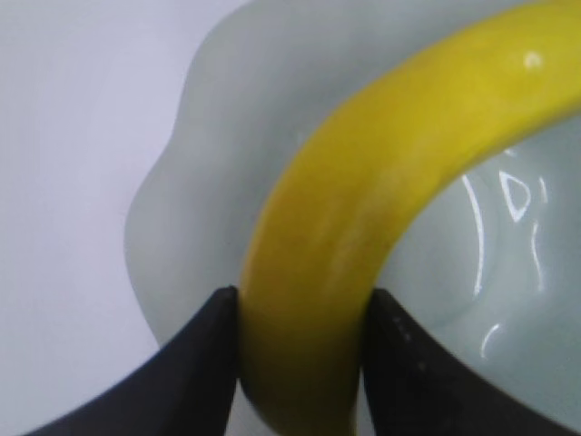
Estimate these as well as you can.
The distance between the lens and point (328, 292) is 4 inches.
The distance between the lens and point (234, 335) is 4 inches.
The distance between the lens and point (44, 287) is 8 inches.
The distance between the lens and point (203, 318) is 4 inches.
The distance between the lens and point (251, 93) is 6 inches.
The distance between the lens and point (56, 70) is 8 inches.
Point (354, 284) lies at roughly 4 inches from the camera.
